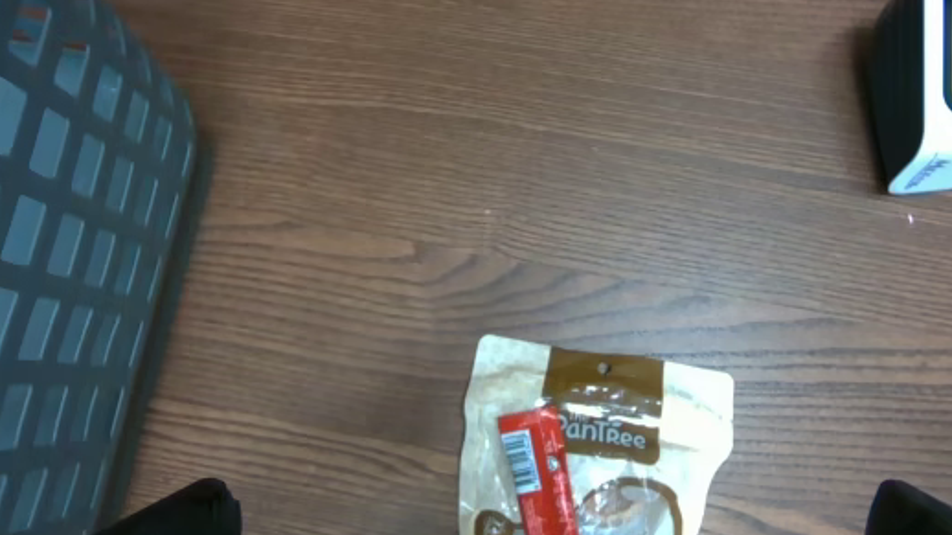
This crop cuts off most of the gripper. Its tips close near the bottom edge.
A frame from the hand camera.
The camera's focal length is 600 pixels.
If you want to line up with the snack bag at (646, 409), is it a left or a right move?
right
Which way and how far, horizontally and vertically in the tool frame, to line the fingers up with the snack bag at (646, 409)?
0.058 m to the right and 0.132 m down
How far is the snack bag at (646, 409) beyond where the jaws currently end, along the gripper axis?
0.210 m
